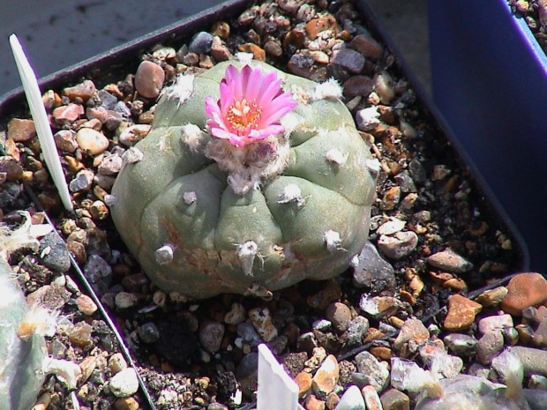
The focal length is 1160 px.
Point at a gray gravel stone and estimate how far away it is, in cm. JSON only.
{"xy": [55, 252], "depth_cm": 26.8}
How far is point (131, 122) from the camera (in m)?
0.302
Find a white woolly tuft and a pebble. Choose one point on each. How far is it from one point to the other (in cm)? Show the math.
White woolly tuft: pixel (247, 256), depth ≈ 24.7 cm
Pebble: pixel (373, 270), depth ≈ 28.5 cm
Offset in the image plane ≈ 3.1 cm
Depth offset = 28.5 - 24.7 = 3.8 cm
Distance = √(offset in the image plane² + depth offset²) = √(3.1² + 3.8²) = 4.9 cm
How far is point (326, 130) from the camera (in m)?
0.262
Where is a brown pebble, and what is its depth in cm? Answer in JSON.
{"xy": [450, 262], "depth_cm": 28.7}
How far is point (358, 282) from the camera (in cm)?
28.4
